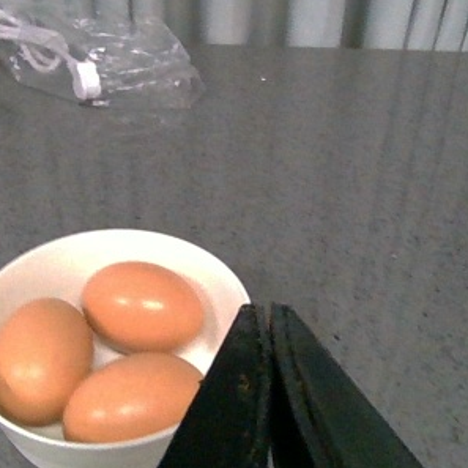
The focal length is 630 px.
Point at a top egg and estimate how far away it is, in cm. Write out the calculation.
Location: (142, 308)
Edges: (82, 307), (202, 307)
Apparent size = 202 - 82 = 120 px
True size ≈ 5.4 cm
Distance = focal length × true size / apparent size = 630 × 5.4 / 120 = 28.4 cm
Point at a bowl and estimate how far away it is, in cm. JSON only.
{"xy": [59, 268], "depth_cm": 29.4}
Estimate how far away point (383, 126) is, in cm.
50.8
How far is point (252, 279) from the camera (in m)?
0.35
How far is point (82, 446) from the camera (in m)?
0.21
